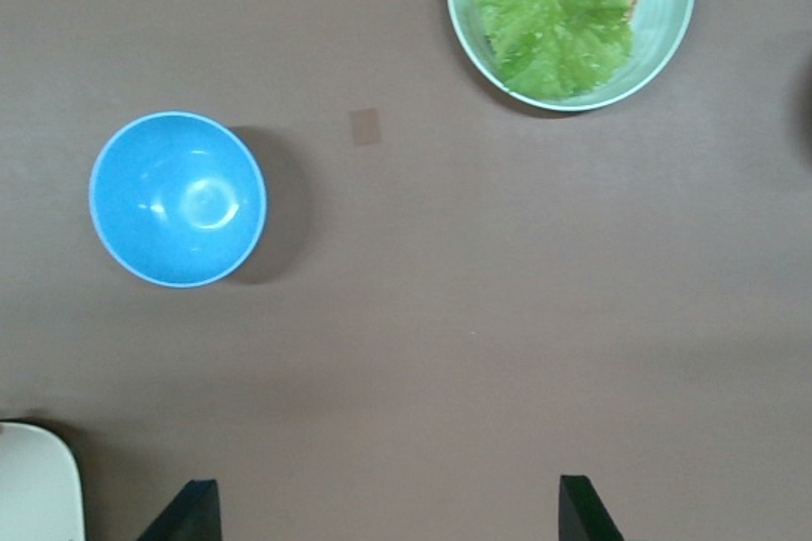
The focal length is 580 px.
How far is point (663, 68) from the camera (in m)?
0.484
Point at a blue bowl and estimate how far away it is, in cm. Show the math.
Position in the image: (178, 187)
Edges: (114, 135), (241, 262)
Size in the image = sqrt((241 - 114)^2 + (262 - 135)^2) = 180 px
True size ≈ 14.1 cm
Distance from the camera = focal length * true size / size in the image = 580 * 14.1 / 180 = 45.4 cm
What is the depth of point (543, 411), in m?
0.524
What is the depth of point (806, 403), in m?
0.529
